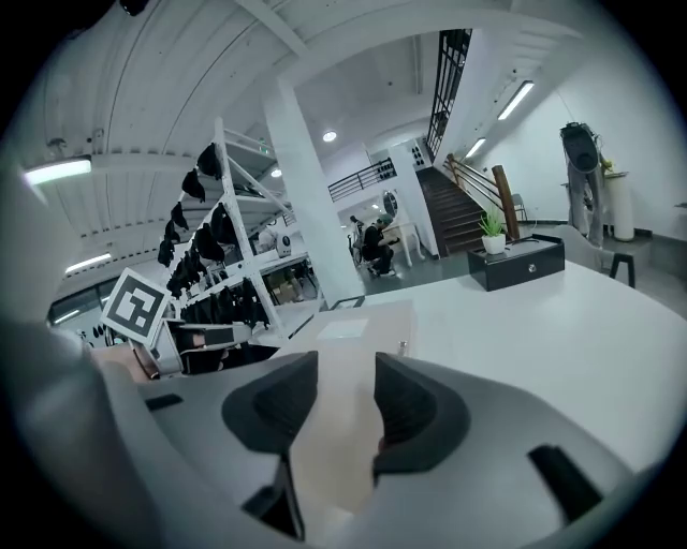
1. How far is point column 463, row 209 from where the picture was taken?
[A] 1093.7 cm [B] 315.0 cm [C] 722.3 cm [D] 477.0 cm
B
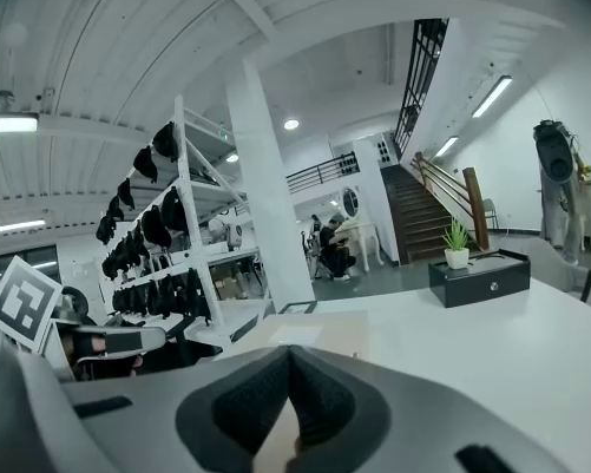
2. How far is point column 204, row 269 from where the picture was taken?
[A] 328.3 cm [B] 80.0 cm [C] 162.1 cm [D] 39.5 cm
B
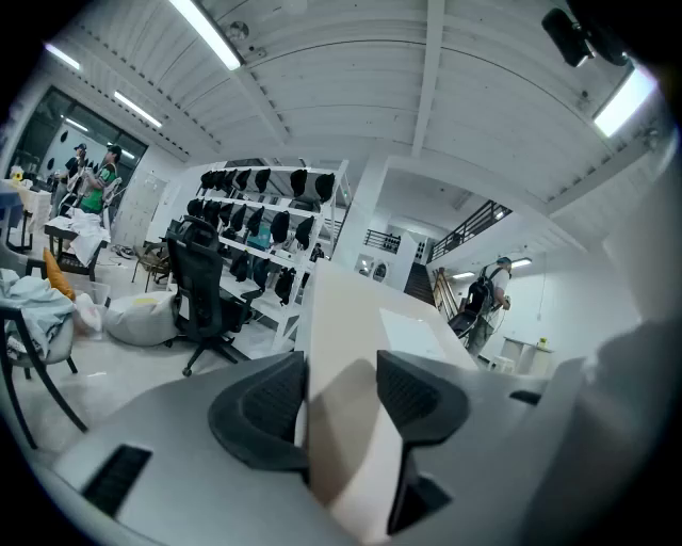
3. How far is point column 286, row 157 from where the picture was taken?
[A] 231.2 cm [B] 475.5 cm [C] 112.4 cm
A
